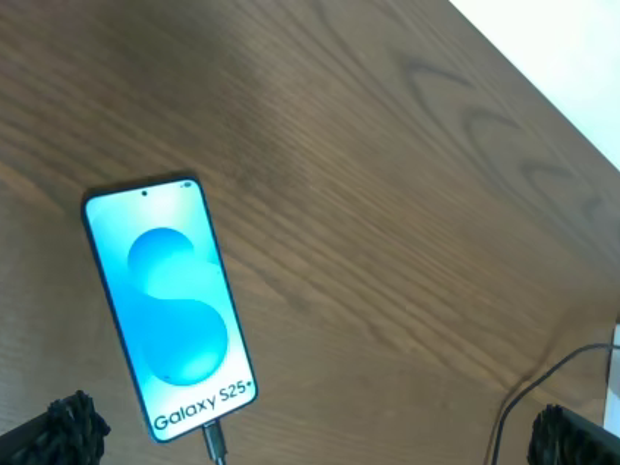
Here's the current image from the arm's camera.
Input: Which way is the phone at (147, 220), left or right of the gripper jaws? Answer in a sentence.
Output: To reach the phone, the hand has to go left.
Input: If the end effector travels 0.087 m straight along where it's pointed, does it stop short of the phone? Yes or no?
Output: yes
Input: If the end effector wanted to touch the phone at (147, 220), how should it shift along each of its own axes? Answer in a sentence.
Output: In the end effector's own frame, reaching the phone at (147, 220) takes a move of 0.104 m left, 0.033 m down and 0.206 m forward.
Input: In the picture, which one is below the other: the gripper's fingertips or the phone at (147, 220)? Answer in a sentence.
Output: In the picture, the gripper's fingertips are below the phone at (147, 220).
